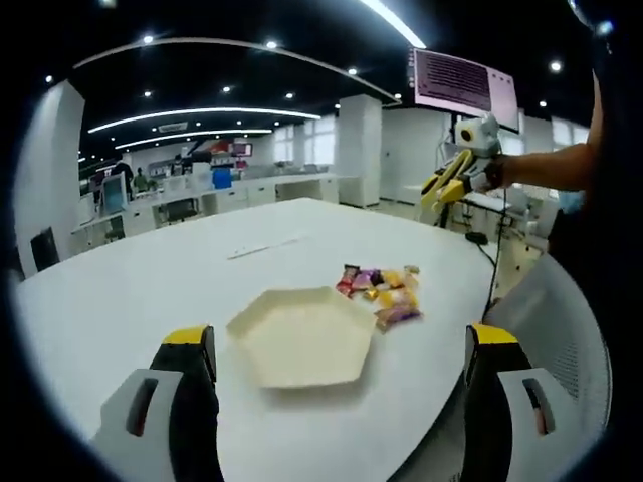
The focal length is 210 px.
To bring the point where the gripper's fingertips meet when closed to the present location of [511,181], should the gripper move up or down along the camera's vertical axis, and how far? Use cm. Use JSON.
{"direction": "up", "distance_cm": 16.0}

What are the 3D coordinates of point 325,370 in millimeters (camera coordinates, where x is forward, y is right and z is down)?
(238, -14, 170)

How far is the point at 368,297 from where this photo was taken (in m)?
0.39

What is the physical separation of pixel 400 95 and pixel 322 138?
249.6 centimetres

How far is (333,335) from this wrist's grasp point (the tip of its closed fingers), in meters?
0.20

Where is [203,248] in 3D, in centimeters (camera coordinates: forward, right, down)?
(59.9, -43.4, 3.1)

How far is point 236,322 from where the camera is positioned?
0.910 feet

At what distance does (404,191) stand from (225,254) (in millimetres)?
4837

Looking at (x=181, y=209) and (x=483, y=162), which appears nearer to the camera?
(x=483, y=162)

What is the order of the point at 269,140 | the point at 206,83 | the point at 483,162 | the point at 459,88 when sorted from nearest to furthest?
the point at 483,162 < the point at 459,88 < the point at 206,83 < the point at 269,140

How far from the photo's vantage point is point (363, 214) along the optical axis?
1.03m

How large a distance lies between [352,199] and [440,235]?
3.93m

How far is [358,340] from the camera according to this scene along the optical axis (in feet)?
0.95

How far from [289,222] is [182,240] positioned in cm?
46.0

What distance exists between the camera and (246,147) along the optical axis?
4.81 m

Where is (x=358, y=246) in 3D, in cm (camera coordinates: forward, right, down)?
(64.5, 6.8, 2.2)

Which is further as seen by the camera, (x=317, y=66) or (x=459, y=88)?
(x=317, y=66)

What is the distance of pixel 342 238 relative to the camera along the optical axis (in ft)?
2.33

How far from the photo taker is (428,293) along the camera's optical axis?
40.8 centimetres

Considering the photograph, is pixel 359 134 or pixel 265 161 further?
pixel 265 161

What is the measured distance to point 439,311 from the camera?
351mm

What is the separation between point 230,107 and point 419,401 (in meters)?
6.00

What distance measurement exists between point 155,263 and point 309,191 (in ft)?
10.19

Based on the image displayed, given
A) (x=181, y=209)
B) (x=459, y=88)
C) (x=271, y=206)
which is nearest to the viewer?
(x=459, y=88)

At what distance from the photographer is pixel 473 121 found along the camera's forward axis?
10.64 inches

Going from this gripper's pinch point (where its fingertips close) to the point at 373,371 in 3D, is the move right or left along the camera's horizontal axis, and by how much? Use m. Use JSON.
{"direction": "right", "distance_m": 0.052}

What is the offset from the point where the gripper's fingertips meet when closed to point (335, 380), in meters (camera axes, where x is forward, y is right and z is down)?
(0.093, 0.002, 0.121)
